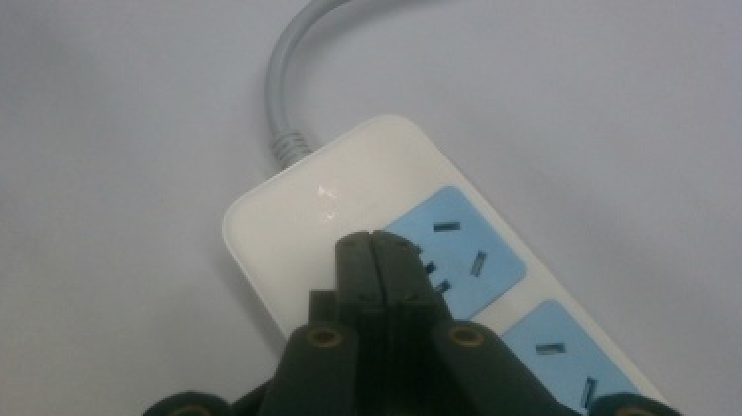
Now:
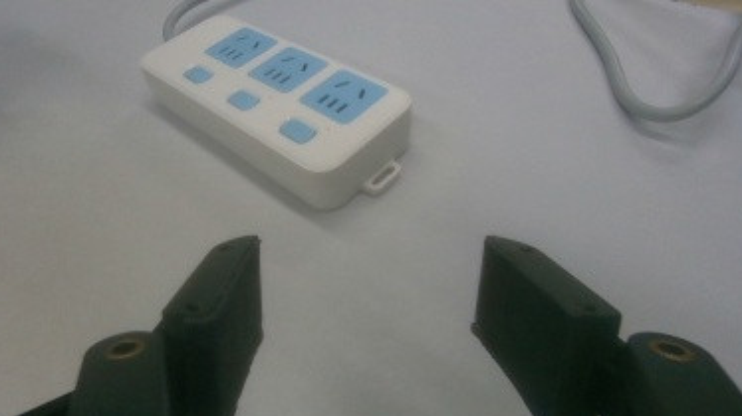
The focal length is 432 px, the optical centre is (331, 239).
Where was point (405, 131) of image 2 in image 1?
out of view
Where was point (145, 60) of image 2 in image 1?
[234, 222]
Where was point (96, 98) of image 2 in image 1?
[122, 203]
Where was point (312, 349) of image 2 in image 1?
out of view
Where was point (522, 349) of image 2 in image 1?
on the gripper
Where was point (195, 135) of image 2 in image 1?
hidden
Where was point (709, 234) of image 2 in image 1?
out of view
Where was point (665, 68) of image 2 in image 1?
out of view
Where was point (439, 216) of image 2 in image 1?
out of view
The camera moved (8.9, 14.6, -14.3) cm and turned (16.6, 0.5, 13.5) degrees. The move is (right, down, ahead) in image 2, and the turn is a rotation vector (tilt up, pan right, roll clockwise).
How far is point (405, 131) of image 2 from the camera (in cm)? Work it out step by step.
Match in image 1: out of view, so can't triangulate
Depth ≈ 22.0 cm
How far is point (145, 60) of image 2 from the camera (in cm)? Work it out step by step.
Match in image 1: (234, 222)
Lens distortion: small
With the camera's turn undone = (234, 222) rotated by (-16.6, -0.5, -13.5) degrees = (240, 373)
Disparity in y = 373 − 60 = 313 px
Pixels from centre = 373 − 239 = 134 px
Depth = (focal length × move down − pixels from centre × move ahead) ÷ disparity = (432 × 14.6 − 134 × (-14.3)) ÷ 313 = (6307.2 − (-1916.2)) ÷ 313 = 8223.4 ÷ 313 = 26.3 cm
